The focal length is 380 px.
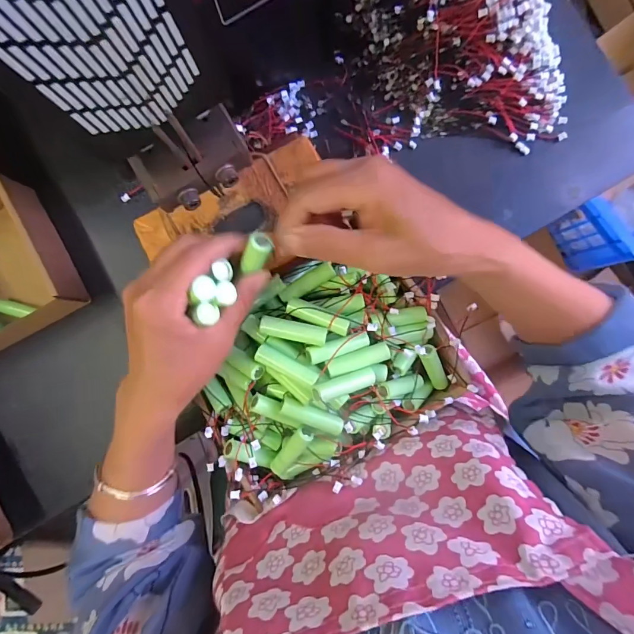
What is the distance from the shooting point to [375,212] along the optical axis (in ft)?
0.68

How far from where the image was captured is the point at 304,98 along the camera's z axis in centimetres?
38.4

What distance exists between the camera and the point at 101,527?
281 mm

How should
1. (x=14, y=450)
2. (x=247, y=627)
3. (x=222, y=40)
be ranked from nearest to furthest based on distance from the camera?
(x=247, y=627), (x=222, y=40), (x=14, y=450)

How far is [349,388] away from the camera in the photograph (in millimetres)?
272

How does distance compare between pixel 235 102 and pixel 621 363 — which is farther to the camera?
pixel 235 102

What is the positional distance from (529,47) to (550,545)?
15.39 inches

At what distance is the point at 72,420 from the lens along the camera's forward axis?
417 millimetres

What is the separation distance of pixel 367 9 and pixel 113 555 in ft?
1.72

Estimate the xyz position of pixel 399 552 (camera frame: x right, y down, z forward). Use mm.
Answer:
(45, 127, 205)

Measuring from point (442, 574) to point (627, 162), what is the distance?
16.84 inches

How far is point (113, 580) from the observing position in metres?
0.28

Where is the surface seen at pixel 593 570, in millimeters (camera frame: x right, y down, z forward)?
(126, 116, 172)

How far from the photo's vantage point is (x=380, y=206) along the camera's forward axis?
205mm

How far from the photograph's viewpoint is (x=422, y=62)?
357 mm

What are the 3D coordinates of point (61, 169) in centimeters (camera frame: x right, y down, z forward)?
(-25.7, -14.8, 38.0)

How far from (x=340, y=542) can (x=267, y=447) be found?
0.11m

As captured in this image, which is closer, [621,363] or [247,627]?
[247,627]

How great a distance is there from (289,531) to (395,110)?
392mm

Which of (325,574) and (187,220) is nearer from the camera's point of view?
(325,574)

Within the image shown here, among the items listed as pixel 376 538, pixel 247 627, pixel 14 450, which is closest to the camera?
pixel 247 627

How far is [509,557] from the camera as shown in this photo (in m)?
0.19

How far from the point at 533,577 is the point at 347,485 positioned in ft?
0.42
